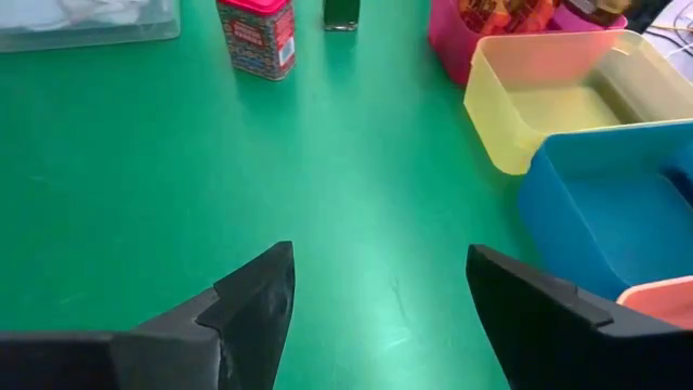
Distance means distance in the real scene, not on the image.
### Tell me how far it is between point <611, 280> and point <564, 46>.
About 10.1 inches.

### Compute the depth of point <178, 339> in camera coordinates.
Roughly 1.8 inches.

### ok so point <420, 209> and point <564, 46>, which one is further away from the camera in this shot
Point <564, 46>, by depth.

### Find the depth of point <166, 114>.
It's 13.5 inches away.

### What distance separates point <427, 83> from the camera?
Looks like 15.5 inches.

